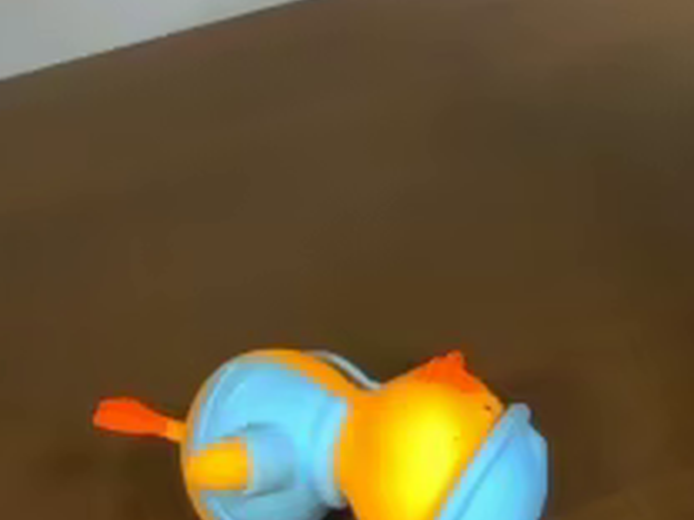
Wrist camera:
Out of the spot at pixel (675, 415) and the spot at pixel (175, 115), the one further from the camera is the spot at pixel (175, 115).
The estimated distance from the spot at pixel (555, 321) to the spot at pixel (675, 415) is 5.7 centimetres.
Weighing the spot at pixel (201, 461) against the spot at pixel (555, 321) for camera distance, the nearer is the spot at pixel (201, 461).
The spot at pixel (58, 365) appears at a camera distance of 40.9 centimetres.
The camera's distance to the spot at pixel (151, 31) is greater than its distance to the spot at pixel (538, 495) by 34.9 centimetres.
